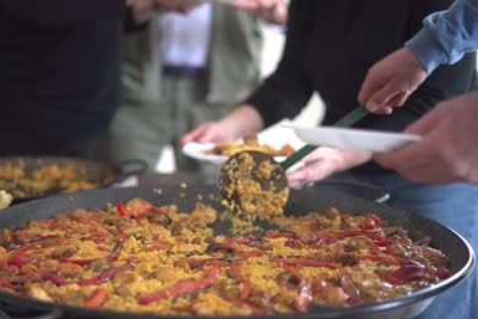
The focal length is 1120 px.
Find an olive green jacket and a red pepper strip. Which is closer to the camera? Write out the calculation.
Olive green jacket: at (221, 60), depth ≈ 347.0 cm
Red pepper strip: at (183, 287), depth ≈ 154.0 cm
Comparison: 154.0 < 347.0
Closer: red pepper strip
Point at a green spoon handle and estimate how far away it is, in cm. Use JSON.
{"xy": [311, 148], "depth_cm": 189.5}
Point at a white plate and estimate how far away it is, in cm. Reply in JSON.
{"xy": [353, 138], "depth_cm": 145.1}
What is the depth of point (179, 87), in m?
3.519
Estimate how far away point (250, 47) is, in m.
3.549
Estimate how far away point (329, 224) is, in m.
1.850
